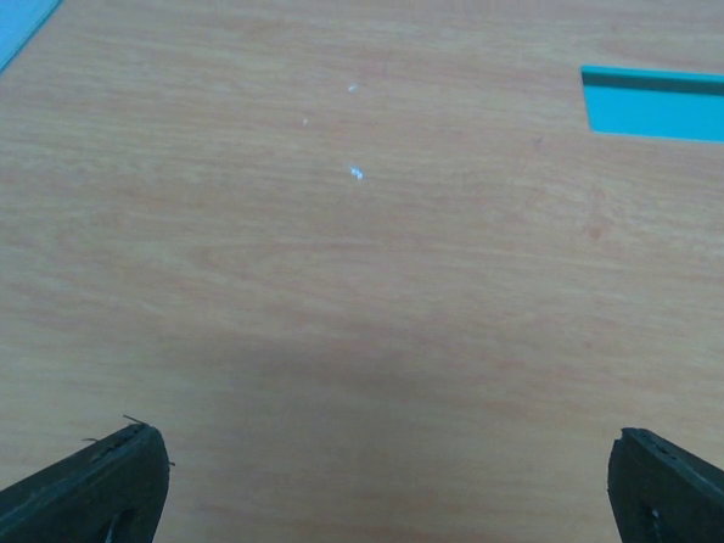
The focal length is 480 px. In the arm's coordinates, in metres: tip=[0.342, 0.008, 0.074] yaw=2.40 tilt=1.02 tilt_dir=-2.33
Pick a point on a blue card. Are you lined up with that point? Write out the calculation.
Blue card: pixel (634, 102)
Where the gripper would land if it went straight down: (380, 508)
Error right in the image ≈ 0.136 m
Error up in the image ≈ 0.207 m
Image right, in the arm's axes = (cos(yaw), sin(yaw)) = (cos(2.40), sin(2.40)) = (-0.737, 0.675)
Image up, in the arm's axes = (-sin(yaw), cos(yaw)) = (-0.675, -0.737)
Move = error right × image right + error up × image up = 0.136 × (-0.737, 0.675) + 0.207 × (-0.675, -0.737) = (-0.240, -0.061) m
New position = tip + move = (0.342, 0.008) + (-0.240, -0.061) = (0.102, -0.053) m
Distance to move = √((-0.240)² + (-0.061)²) = 0.248 m
Lined up (within 0.02 m)? 0.248 ≥ 0.02, so no
